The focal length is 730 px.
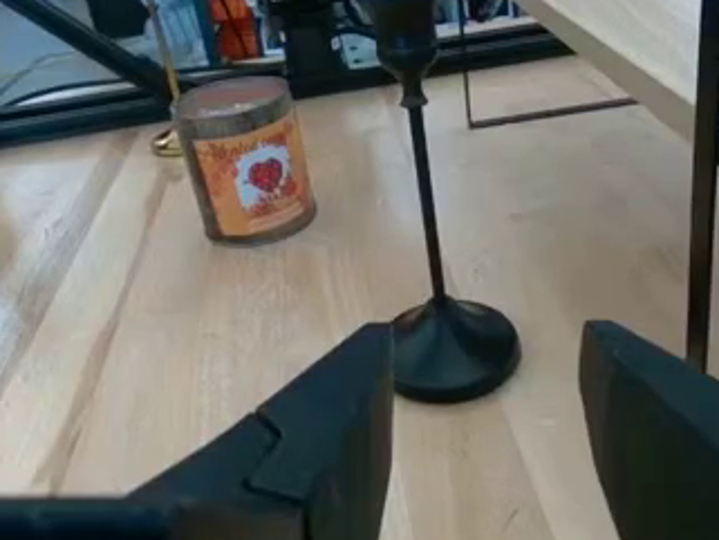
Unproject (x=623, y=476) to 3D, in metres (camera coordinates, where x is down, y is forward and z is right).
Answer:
(0.025, 0.088, 0.033)

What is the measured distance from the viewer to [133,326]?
41.0 centimetres

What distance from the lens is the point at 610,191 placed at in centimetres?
45.4

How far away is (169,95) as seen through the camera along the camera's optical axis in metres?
0.709

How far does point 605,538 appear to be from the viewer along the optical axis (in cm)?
24.6

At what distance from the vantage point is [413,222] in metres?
0.461

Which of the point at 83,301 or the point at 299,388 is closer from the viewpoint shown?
the point at 299,388

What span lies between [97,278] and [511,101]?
0.370 meters

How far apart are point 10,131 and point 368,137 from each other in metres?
0.371

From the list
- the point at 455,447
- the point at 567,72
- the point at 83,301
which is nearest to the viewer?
the point at 455,447

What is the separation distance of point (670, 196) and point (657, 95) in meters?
0.257

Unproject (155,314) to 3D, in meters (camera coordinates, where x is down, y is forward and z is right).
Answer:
(0.025, 0.418, -0.114)

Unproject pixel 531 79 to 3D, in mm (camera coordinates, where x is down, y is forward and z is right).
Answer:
(-181, 666, 165)

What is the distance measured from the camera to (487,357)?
0.320m

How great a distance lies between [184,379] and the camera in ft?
1.186

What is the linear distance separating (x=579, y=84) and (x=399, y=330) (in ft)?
1.300

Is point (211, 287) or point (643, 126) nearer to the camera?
point (211, 287)

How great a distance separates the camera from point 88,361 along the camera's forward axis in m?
0.388

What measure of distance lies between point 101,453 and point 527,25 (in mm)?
625

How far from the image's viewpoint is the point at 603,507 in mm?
256

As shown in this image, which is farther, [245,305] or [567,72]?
[567,72]

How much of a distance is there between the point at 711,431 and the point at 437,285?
10.05 inches

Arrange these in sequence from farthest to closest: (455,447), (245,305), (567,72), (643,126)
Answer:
1. (567,72)
2. (643,126)
3. (245,305)
4. (455,447)
